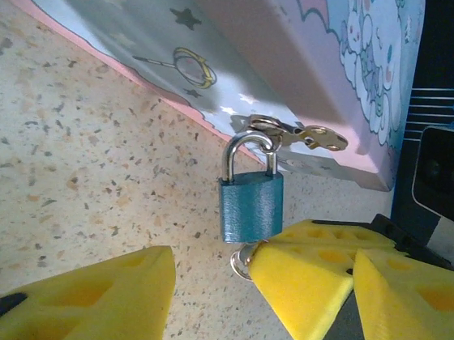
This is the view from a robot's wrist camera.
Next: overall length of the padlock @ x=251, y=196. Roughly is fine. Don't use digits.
Four centimetres

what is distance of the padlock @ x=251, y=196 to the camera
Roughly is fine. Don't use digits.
Twelve centimetres

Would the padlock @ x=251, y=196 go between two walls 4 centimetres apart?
Yep

